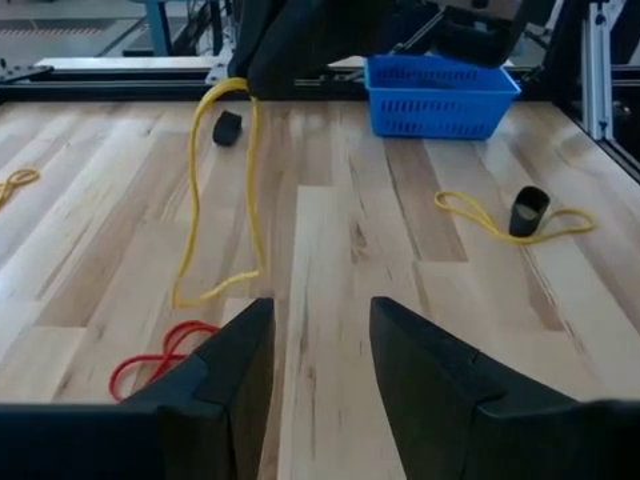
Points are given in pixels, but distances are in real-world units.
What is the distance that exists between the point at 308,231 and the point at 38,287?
20.7cm

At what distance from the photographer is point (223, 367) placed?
0.07 metres

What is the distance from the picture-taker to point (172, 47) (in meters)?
1.57

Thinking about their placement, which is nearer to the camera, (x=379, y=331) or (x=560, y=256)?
(x=379, y=331)

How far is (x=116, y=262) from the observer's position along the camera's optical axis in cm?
32.0

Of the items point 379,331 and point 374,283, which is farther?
point 374,283

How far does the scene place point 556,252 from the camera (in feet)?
1.11

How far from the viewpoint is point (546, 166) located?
440mm

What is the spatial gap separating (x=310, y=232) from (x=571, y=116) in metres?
0.38

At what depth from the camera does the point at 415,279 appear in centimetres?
31.4

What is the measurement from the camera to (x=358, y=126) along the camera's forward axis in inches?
19.92

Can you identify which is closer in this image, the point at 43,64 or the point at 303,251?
the point at 303,251

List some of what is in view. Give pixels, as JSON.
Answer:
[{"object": "red band", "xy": [164, 359]}, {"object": "yellow rubber band", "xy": [226, 187]}]

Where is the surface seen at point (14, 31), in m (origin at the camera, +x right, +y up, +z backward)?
(-2.865, 1.958, -3.821)

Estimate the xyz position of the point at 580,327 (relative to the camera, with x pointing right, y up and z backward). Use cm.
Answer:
(16.5, -5.5, -28.4)

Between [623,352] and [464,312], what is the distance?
92mm

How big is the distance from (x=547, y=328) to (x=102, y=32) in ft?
14.98

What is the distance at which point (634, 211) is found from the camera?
1.255 feet
